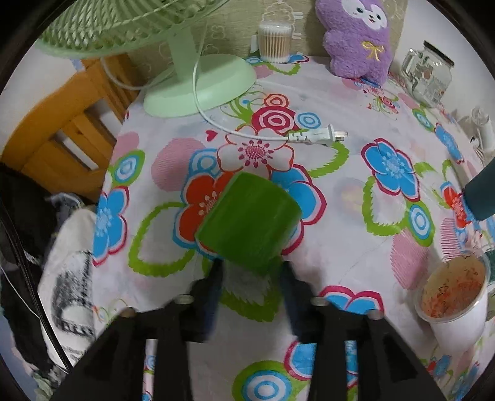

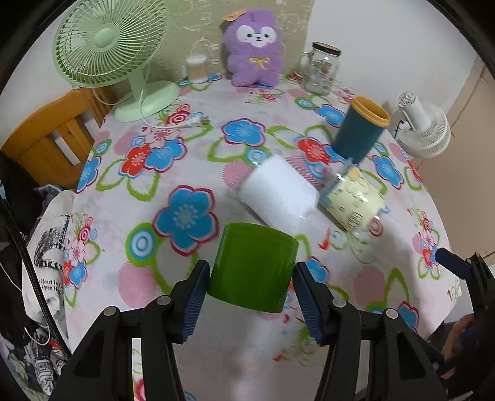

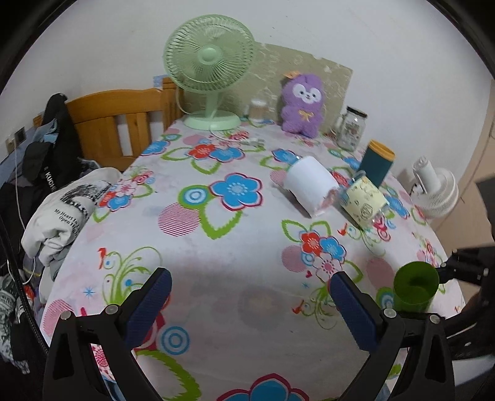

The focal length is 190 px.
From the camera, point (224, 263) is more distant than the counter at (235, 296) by 2.7 centimetres.
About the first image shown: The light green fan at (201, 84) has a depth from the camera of 19.2 centimetres.
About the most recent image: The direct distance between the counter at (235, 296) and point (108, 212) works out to 21.5 centimetres.
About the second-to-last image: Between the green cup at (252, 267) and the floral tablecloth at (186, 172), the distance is 20.3 centimetres.
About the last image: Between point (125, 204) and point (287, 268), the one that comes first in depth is point (287, 268).
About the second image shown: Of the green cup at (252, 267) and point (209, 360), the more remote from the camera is point (209, 360).
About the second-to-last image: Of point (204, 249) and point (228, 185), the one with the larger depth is point (228, 185).
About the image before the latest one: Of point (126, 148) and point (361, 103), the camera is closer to point (361, 103).
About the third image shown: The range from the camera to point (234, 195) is 28.7 centimetres.
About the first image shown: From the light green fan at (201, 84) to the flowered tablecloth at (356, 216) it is 23.0 centimetres.
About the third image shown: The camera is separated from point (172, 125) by 48.2 centimetres.
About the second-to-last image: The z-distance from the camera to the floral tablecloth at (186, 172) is 25.7 centimetres.
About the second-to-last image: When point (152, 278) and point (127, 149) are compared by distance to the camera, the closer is point (152, 278).
